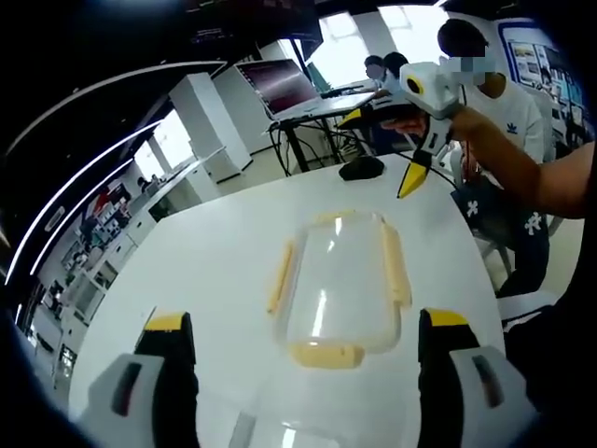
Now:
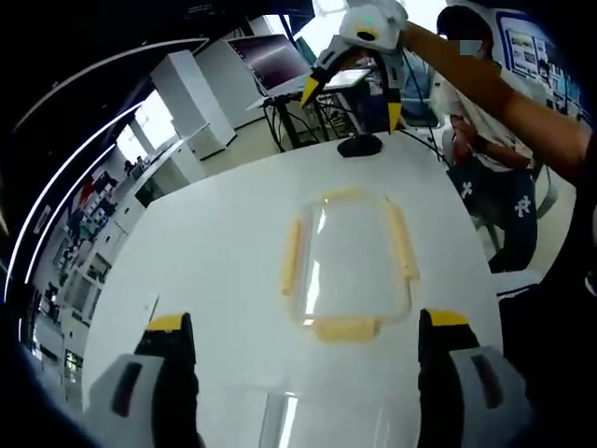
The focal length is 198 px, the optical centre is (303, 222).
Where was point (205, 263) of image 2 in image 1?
[202, 279]
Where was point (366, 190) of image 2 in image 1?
[363, 213]
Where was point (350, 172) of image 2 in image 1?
[349, 194]
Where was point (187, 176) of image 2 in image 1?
[202, 197]
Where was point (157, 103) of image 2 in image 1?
[175, 122]
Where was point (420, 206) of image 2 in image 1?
[418, 228]
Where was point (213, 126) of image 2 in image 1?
[229, 150]
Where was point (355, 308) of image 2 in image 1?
[339, 333]
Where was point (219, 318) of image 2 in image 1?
[207, 332]
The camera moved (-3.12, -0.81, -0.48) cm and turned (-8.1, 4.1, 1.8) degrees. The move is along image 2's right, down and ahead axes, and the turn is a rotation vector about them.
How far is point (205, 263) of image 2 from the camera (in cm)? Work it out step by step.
Same point in image 1: (202, 279)
Lens distortion: too large to triangulate
Depth ~ 33.7 cm
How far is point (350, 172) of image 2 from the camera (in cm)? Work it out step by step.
Same point in image 1: (349, 194)
Lens distortion: small
With the camera's turn undone = (349, 194) rotated by (8.1, -4.1, -1.8) degrees = (334, 164)
Shift in x = 334 - 350 = -16 px
Pixels from centre = 334 - 303 = 31 px
Depth = (focal length * move right - pixels from centre * move ahead) / shift = (198 * (-3.12) - 31 * (-0.48)) / (-16) = (-617.76 - (-14.88)) / (-16) = -602.88 / (-16) = 37.7 cm
